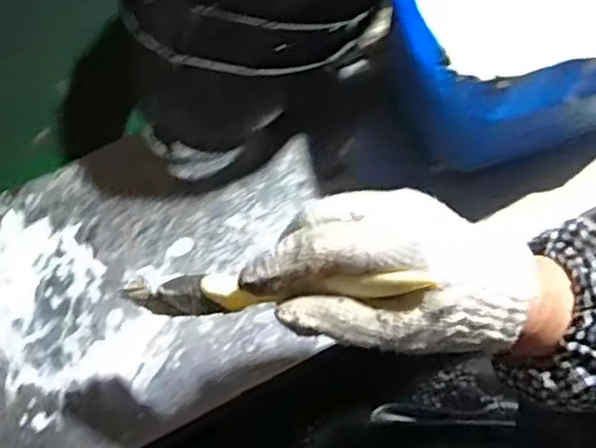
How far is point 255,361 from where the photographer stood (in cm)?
45.0

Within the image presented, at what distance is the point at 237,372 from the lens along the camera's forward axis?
0.451 meters

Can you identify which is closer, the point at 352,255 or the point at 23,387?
the point at 352,255

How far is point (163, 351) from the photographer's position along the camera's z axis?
451 millimetres

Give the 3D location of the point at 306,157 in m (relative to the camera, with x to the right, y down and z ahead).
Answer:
(0.006, -0.051, 0.505)

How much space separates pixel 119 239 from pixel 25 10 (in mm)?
342

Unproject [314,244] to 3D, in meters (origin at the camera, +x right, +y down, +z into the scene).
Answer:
(0.007, 0.009, 0.303)

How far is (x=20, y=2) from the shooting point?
671 mm

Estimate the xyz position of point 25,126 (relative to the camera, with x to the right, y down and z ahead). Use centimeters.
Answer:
(-28.0, -10.0, 66.2)

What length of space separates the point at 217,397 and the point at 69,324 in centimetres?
11.6

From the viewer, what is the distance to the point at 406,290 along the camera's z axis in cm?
30.3

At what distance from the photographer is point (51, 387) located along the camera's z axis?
1.444ft

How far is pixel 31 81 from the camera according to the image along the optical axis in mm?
674

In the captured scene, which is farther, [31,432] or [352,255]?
[31,432]

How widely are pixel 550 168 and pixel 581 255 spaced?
7.22 inches

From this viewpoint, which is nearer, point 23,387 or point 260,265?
point 260,265

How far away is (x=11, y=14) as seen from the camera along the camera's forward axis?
0.666m

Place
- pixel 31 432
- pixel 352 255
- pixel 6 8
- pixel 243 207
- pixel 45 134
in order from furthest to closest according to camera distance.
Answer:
pixel 6 8, pixel 45 134, pixel 243 207, pixel 31 432, pixel 352 255

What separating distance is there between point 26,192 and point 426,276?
1.092 ft

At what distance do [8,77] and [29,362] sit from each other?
0.343 metres

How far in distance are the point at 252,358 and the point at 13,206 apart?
21.8 centimetres

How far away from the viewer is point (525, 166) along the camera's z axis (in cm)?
50.4

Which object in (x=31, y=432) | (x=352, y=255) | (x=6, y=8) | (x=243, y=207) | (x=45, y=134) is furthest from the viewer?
(x=6, y=8)
